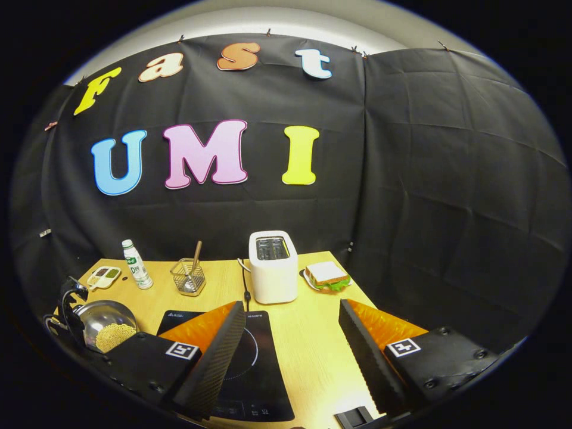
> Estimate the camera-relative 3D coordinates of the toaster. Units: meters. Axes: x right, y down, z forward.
(-0.049, 0.097, 0.535)
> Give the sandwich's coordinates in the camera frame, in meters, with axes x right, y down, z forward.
(0.110, 0.194, 0.556)
